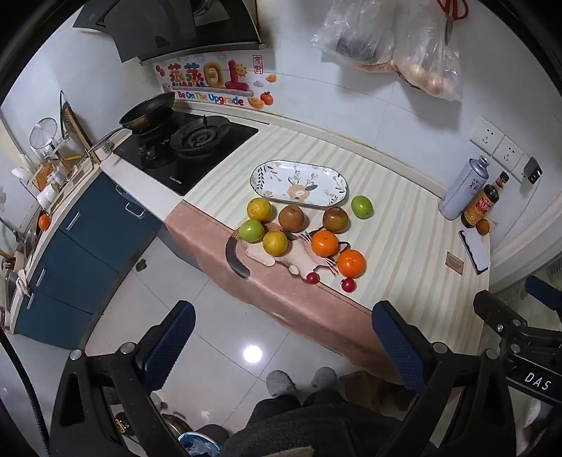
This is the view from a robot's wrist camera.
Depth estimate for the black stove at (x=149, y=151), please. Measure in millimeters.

Roughly 694 mm

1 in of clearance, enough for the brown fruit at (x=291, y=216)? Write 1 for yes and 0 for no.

0

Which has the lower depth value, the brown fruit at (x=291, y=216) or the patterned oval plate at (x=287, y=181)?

The brown fruit

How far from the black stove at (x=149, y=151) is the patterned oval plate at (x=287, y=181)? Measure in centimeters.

Roughly 58.4 cm

